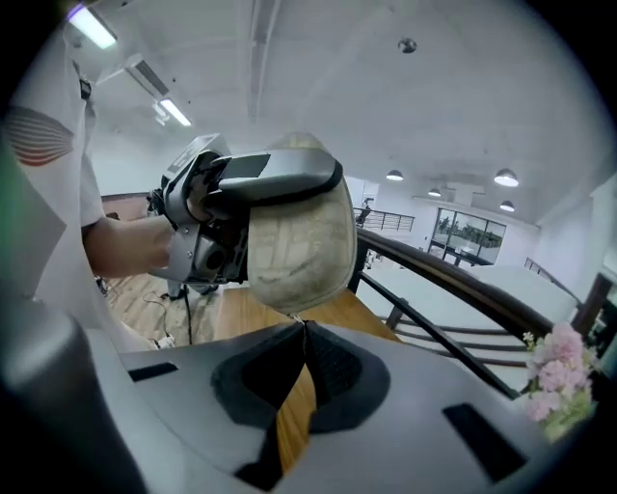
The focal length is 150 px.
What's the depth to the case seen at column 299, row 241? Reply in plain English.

The depth is 105 mm.

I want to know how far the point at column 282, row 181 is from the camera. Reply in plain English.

The point at column 282, row 181 sits about 98 mm away.

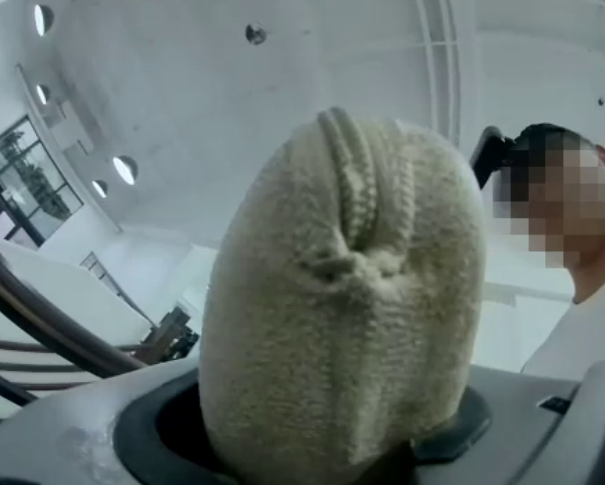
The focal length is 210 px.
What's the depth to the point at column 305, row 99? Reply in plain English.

The depth is 2075 mm.

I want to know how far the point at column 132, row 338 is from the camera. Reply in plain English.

The point at column 132, row 338 sits about 1504 mm away.

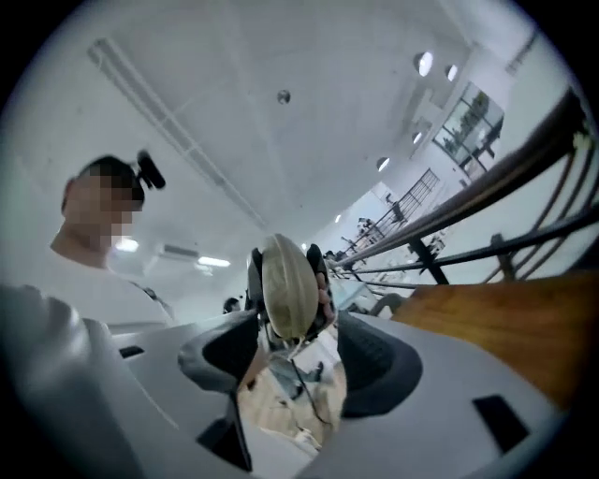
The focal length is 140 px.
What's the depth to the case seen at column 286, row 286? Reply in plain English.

The depth is 120 mm.

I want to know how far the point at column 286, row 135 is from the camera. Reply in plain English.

The point at column 286, row 135 sits about 2411 mm away.

